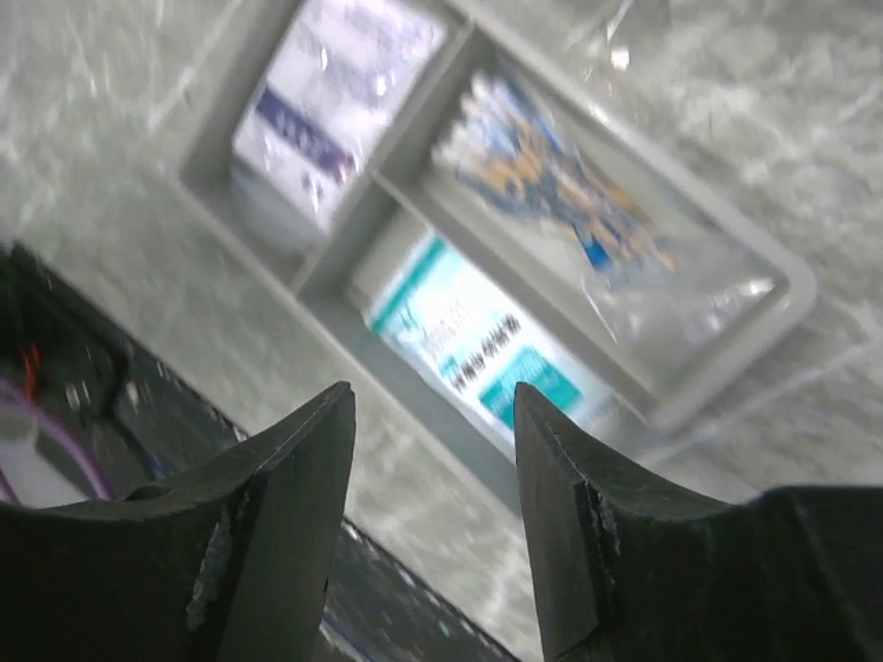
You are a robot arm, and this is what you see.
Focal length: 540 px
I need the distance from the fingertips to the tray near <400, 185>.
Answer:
4.4 in.
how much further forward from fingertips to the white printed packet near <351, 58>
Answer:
5.5 in.
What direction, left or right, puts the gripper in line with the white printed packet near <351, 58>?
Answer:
Left.
